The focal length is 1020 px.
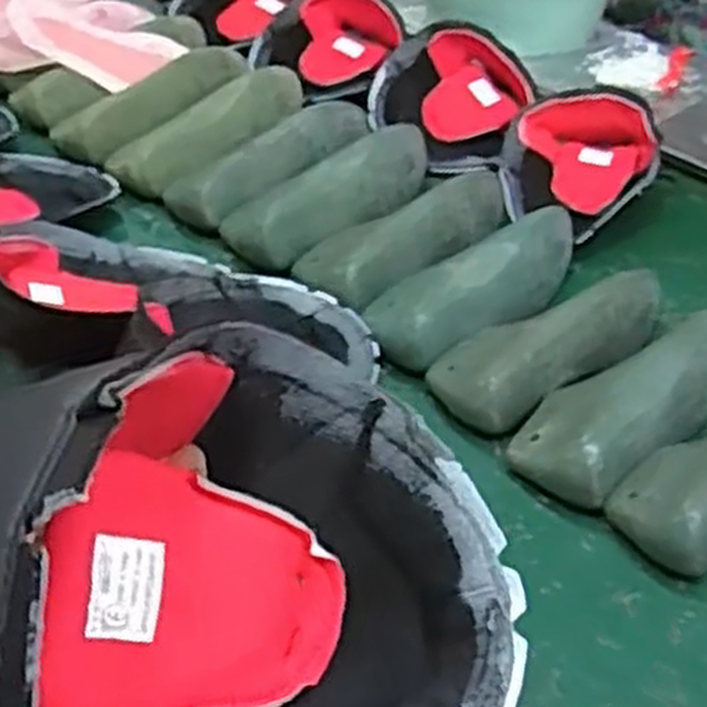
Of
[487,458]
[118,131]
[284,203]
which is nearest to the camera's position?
[487,458]

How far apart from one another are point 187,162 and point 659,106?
1.951 feet

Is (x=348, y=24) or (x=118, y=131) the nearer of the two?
(x=118, y=131)

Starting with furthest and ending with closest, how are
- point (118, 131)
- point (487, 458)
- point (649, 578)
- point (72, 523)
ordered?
point (118, 131) > point (487, 458) > point (649, 578) > point (72, 523)

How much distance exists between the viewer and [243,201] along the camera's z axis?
1.063m

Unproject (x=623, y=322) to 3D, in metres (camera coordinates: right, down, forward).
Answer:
(0.242, -0.028, 0.904)

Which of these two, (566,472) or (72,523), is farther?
(566,472)

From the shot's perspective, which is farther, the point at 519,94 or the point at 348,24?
the point at 348,24

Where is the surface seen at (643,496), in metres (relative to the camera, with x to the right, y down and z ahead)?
(0.222, 0.110, 0.761)

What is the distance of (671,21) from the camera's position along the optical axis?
1.536 metres

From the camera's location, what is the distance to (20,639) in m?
0.281

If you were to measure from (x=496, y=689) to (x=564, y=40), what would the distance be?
120.3cm

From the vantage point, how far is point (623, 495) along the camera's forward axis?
77.4cm

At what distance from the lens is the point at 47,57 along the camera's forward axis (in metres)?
1.249

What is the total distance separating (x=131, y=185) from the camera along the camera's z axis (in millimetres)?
1129

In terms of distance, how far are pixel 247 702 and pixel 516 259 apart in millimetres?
656

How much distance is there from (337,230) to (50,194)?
1.077ft

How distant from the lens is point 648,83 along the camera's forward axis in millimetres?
1348

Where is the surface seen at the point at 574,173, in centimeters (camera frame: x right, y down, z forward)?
(25.3, -20.4, 117.1)

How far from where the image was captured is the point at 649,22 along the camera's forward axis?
156.9cm

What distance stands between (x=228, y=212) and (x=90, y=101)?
0.983ft

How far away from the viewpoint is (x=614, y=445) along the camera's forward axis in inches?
30.72

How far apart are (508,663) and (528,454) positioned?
16.31 inches
